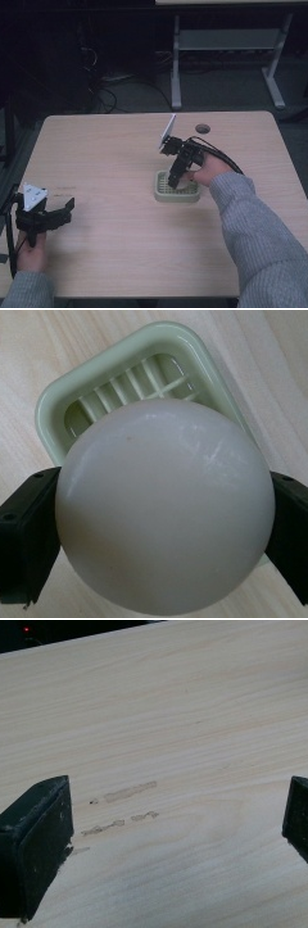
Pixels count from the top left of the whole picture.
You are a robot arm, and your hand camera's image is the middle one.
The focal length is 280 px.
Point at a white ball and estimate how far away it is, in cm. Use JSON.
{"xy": [162, 505], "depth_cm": 7.5}
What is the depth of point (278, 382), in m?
0.148
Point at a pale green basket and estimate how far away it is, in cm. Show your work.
Position in the image: (52, 417)
Endpoints: (39, 402), (222, 379)
Size in pixels = sqrt((222 - 39)^2 + (402 - 379)^2) = 184 px
Real size ≈ 8.1 cm
Depth = focal length * real size / size in pixels = 280 * 8.1 / 184 = 12.3 cm
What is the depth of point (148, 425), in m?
0.074
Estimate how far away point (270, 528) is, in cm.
8.3
